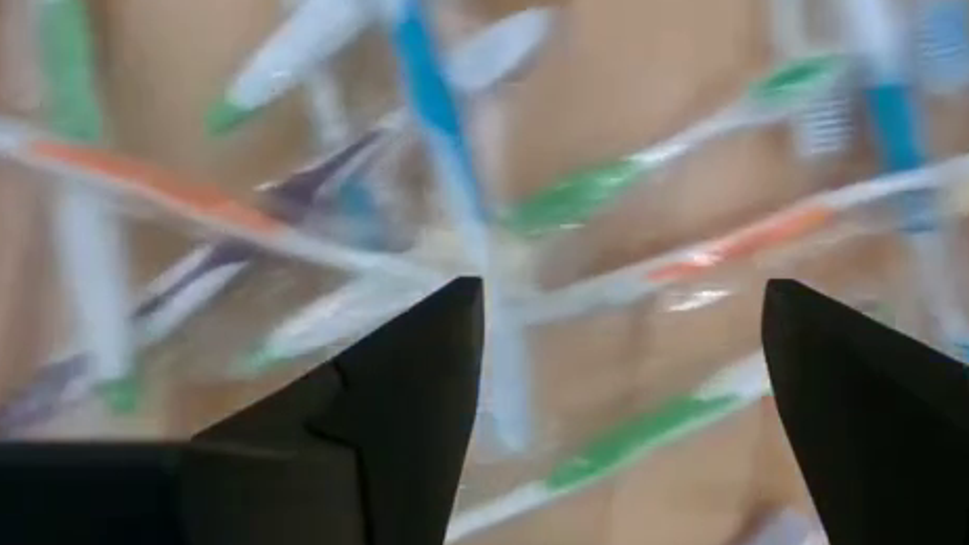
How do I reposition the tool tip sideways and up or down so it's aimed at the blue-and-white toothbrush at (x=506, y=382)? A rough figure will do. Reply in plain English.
3 cm to the left and 6 cm down, roughly.
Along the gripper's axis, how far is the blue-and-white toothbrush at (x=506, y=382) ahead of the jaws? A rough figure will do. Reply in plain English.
Around 7 cm to go.
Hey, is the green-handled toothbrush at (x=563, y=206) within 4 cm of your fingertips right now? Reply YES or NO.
NO
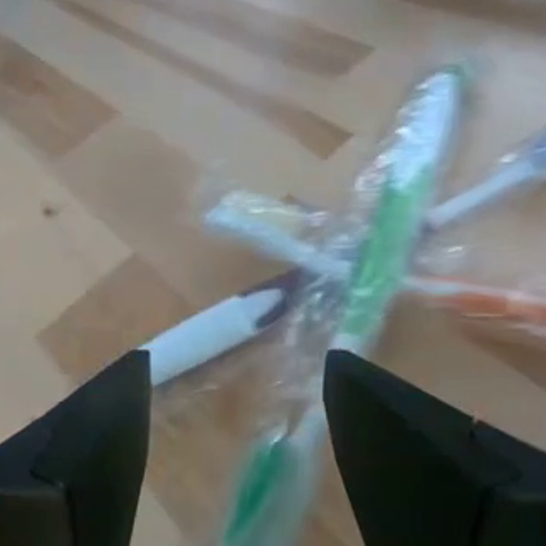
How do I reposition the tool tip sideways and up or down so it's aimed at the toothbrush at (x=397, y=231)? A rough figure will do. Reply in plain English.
5 cm to the right and 2 cm up, roughly.
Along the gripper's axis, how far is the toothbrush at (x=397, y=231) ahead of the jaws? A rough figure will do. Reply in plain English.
Around 5 cm to go.
